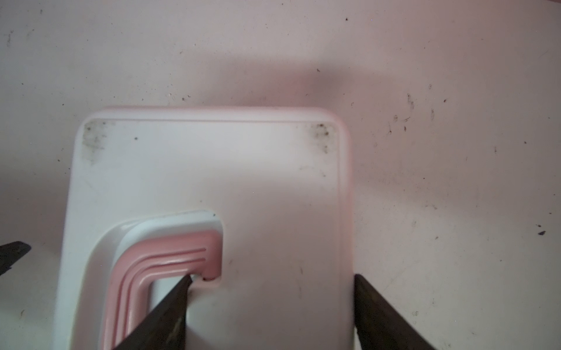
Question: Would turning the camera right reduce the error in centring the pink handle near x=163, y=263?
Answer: No

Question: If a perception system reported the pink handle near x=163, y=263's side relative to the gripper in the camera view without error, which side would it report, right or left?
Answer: Left

